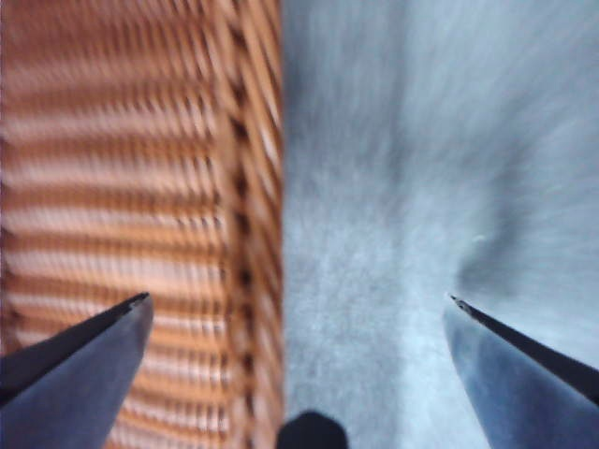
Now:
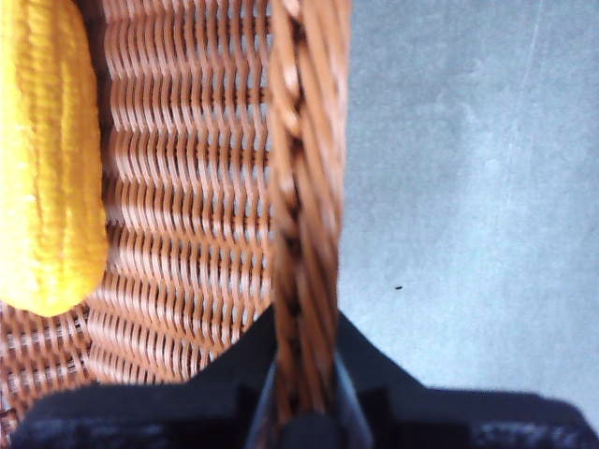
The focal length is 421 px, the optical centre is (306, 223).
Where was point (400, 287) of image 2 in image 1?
out of view
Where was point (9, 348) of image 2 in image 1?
out of view
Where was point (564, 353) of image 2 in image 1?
out of view
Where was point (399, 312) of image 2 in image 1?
out of view
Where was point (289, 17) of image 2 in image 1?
moved
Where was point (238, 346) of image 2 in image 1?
on the gripper
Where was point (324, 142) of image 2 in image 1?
moved
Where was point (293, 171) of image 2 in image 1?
moved
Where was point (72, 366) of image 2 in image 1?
out of view
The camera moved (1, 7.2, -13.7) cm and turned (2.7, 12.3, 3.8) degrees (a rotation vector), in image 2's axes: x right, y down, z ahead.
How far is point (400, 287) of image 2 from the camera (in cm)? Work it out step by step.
Same point in image 1: out of view, so can't triangulate
Estimated depth ≈ 29.9 cm
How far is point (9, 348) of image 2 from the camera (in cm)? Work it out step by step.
Same point in image 1: out of view, so can't triangulate
Estimated depth ≈ 23.3 cm
